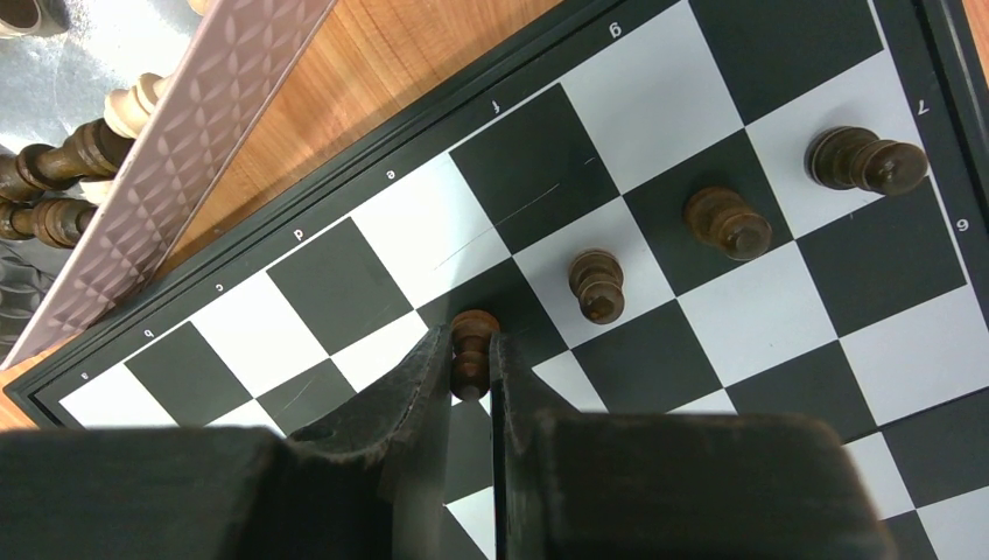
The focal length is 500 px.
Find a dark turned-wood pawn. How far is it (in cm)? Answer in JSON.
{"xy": [853, 160], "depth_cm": 11.5}
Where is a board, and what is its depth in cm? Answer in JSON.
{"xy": [644, 102], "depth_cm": 13.1}
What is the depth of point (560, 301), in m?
0.152
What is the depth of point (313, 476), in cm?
4.4
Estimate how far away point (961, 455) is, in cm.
15.8
